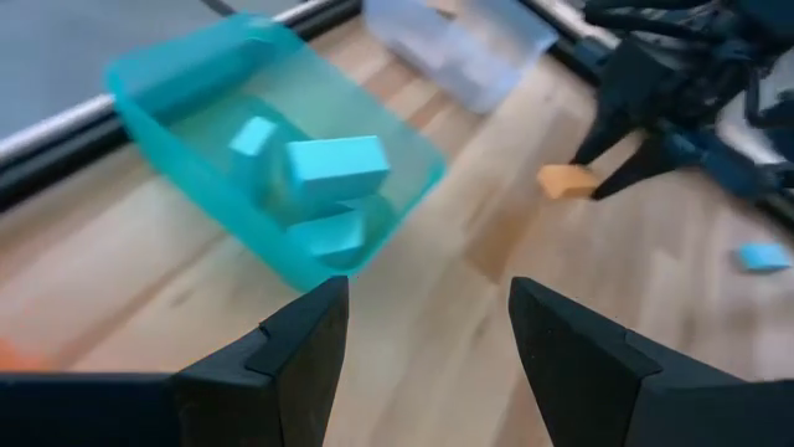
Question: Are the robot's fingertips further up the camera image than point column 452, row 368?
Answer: yes

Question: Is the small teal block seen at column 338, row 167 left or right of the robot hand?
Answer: left

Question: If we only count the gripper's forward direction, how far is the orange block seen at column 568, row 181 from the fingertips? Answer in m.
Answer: around 0.233m

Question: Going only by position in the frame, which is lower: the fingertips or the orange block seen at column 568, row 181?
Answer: the fingertips

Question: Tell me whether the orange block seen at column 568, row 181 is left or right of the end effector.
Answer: right

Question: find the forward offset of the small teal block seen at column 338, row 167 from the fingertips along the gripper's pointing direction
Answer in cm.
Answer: around 15.1cm

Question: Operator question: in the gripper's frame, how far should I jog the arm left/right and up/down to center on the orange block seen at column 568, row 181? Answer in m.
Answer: 0.131m to the right, 0.024m down

